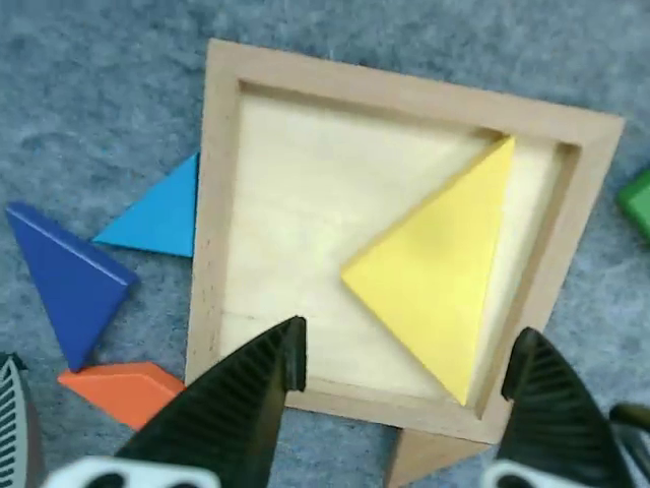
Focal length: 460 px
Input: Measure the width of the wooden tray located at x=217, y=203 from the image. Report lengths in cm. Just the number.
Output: 12.1
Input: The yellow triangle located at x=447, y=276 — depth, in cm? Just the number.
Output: 15.1
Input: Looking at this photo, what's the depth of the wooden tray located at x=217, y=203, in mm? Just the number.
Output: 147
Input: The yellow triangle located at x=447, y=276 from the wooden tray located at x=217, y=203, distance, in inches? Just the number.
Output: 3.1
